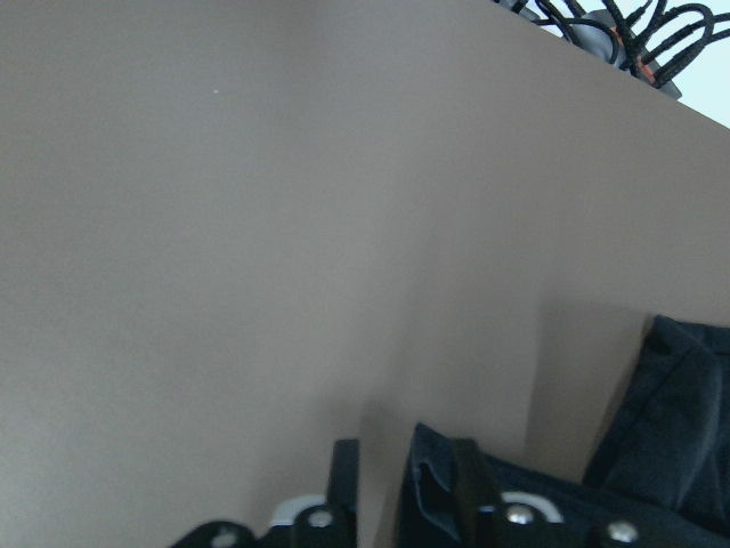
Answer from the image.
<question>From the camera's point of view, is the surface at (25,32) or the surface at (651,166) farther away? Tell me briefly.</question>
<answer>The more distant is the surface at (651,166).</answer>
<question>In this picture, how far from the camera is the surface at (567,194)? Tell me briefly.</question>
<answer>That's 0.291 m.</answer>
<question>Looking at this photo, what's the depth of the surface at (142,33)? Tell me briefly.</question>
<answer>I'd say 0.246 m.</answer>
<question>Tell me the distance between the camera and the surface at (220,433). Tell me briefly.</question>
<answer>I'd say 0.207 m.</answer>
<question>Distance of the surface at (601,396) from the lens? Tell me briefly.</question>
<answer>That's 0.257 m.</answer>
<question>Tell me how far into the scene the surface at (252,152) sits, measured from the camera. Tell me briefly.</question>
<answer>Somewhere near 0.245 m.</answer>
